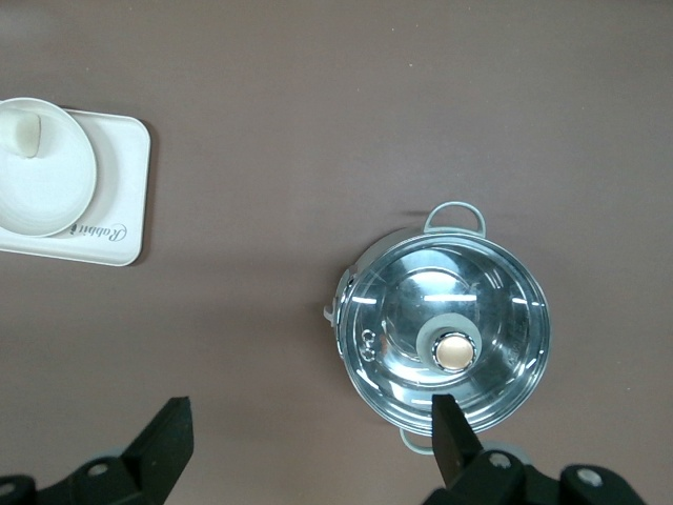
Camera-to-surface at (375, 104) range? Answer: 580 millimetres
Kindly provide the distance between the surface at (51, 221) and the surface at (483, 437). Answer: 735 millimetres
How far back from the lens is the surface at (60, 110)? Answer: 590 millimetres
